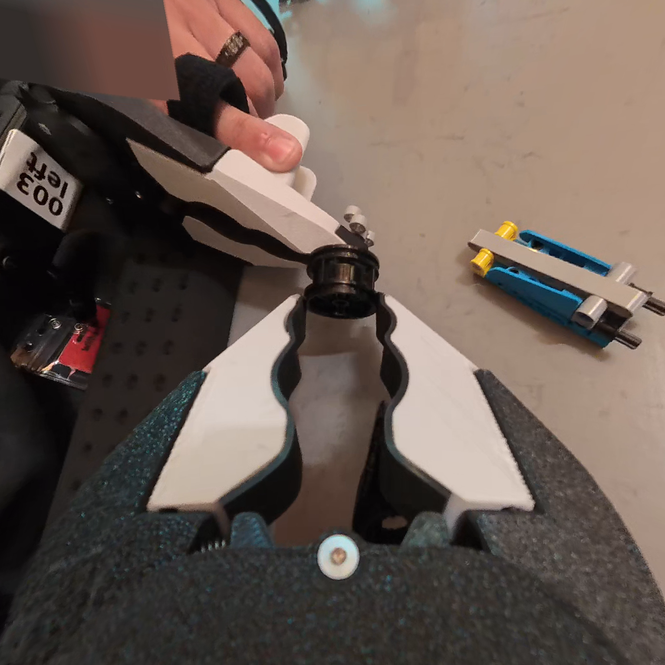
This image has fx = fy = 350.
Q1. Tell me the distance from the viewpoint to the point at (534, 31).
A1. 19.9 cm.

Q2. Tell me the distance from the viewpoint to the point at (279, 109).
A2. 27.3 cm.

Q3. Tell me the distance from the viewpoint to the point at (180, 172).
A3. 13.9 cm.

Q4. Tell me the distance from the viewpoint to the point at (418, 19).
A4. 24.1 cm.

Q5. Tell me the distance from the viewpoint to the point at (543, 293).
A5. 13.8 cm.

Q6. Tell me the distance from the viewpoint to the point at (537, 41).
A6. 19.7 cm.

